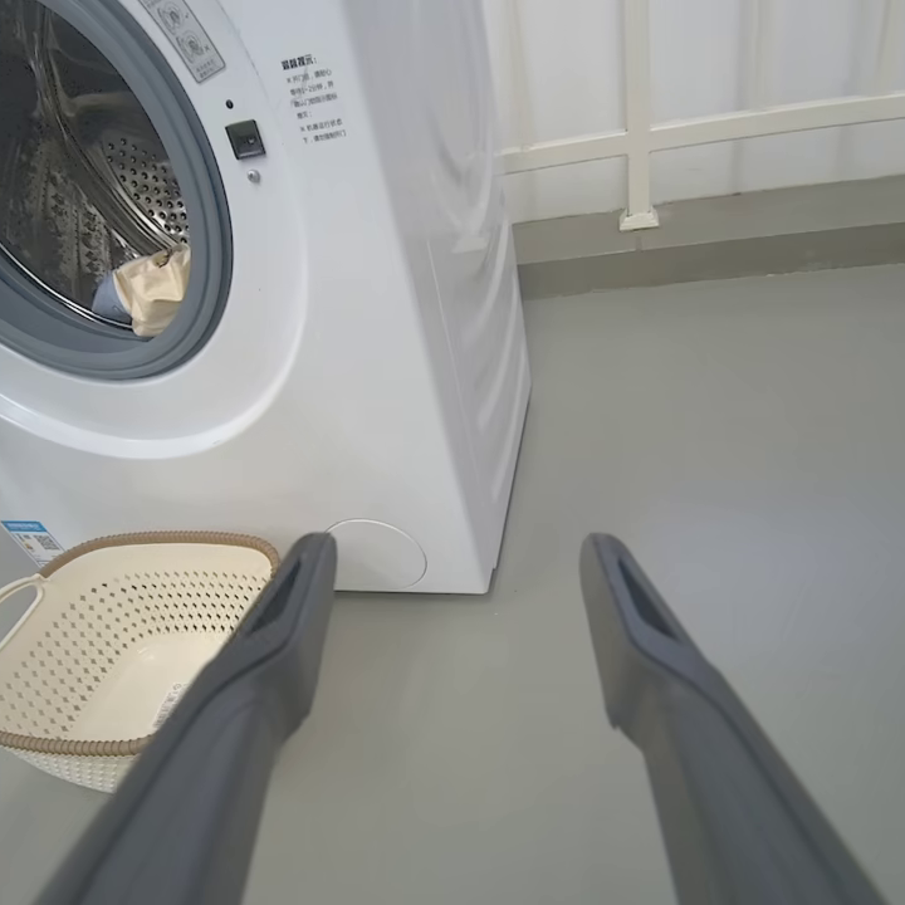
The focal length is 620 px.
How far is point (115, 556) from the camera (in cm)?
64.6
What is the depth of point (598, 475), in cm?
75.3
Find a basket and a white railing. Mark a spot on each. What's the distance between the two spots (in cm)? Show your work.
Basket: pixel (67, 695), depth ≈ 62.1 cm
White railing: pixel (647, 136), depth ≈ 105.4 cm
Gap in the image plane ≈ 109.0 cm
Depth gap = 105.4 - 62.1 = 43.3 cm
Straight-line distance = sqrt(gap in the image plane^2 + depth gap^2) = sqrt(109.0^2 + 43.3^2) = 117.3 cm
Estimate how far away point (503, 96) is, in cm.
109.6
